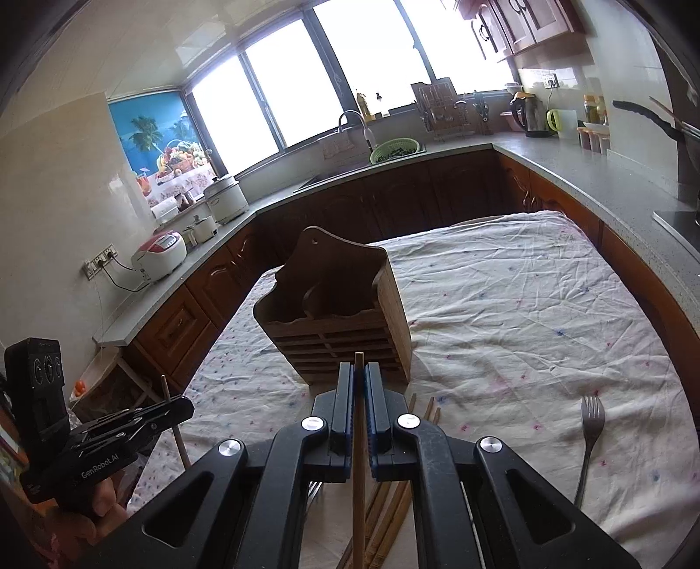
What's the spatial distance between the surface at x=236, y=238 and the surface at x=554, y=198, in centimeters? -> 148.0 cm
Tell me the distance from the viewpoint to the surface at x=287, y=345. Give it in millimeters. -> 304 mm
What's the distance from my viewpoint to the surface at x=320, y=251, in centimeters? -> 28.7 cm
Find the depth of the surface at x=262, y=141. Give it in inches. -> 76.0 in
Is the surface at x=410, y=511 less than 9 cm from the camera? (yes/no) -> no
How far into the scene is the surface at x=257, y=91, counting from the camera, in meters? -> 1.622 m
